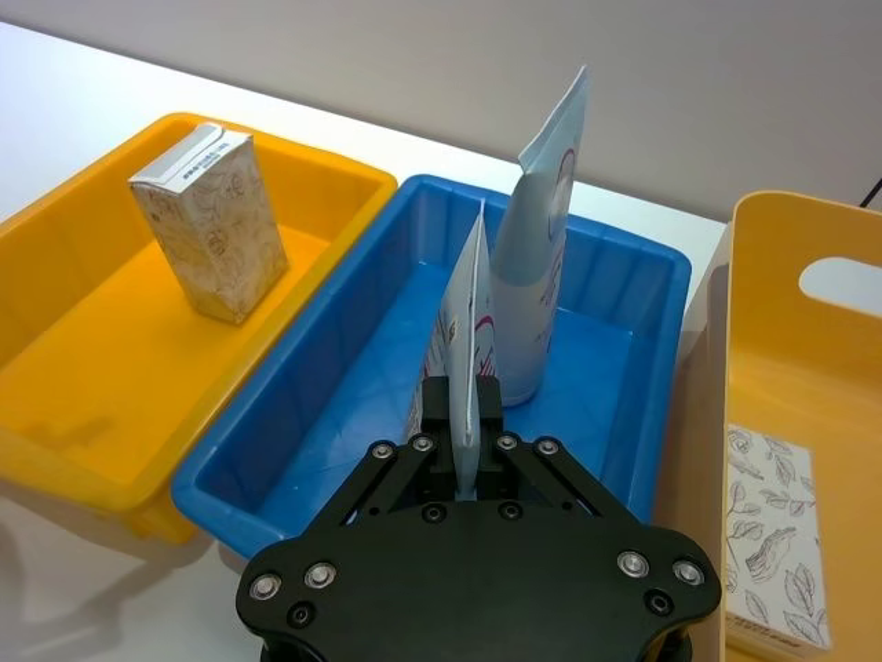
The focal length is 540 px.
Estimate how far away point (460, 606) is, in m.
0.10
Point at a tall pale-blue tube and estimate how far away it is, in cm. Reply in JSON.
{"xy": [540, 261], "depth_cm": 21.7}
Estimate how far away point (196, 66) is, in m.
0.56
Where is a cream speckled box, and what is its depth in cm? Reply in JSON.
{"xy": [210, 221], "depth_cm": 28.3}
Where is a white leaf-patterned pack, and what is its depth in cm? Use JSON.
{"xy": [775, 533], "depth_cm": 24.5}
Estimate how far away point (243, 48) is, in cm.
52.3
